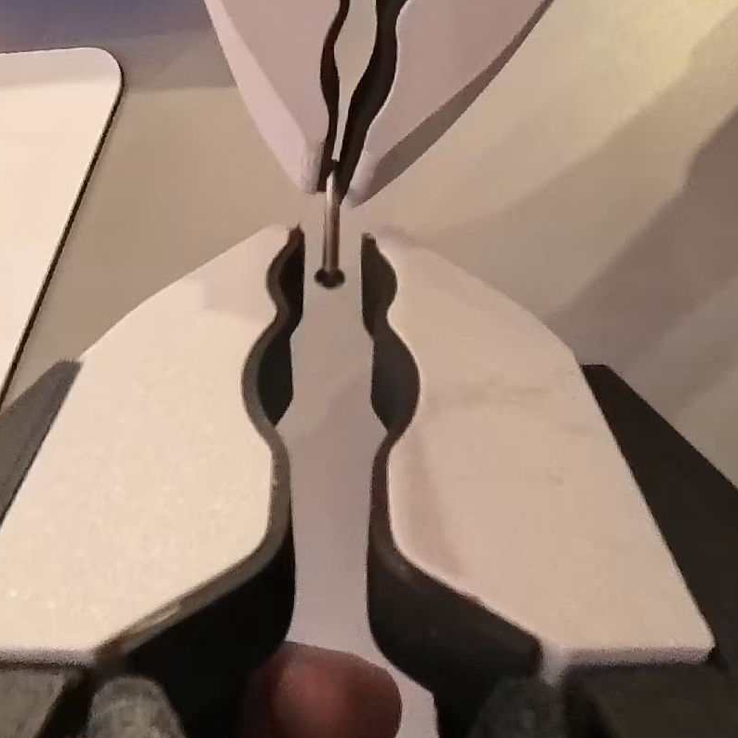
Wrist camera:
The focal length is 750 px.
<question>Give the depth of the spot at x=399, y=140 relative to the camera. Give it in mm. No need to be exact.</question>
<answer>Approximately 136 mm</answer>
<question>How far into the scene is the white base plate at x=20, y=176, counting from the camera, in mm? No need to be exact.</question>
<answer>Approximately 331 mm</answer>
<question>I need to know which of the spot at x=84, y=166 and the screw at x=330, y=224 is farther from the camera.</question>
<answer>The spot at x=84, y=166</answer>
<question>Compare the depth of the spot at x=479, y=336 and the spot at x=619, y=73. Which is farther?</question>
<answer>The spot at x=619, y=73</answer>
